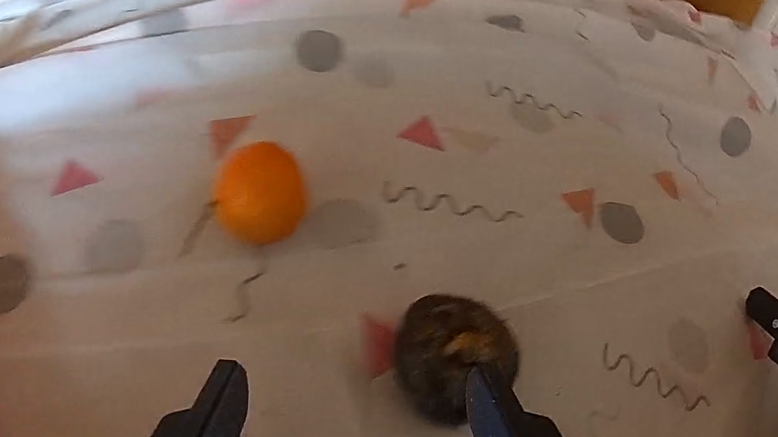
- How far should the jaws open to grab the orange fruit @ (259, 191)? (Unit: meters)
- 0.037 m.
- Estimate how far from the lens the dark brown fruit @ (448, 364) is. (Unit: meters)
- 0.152 m.
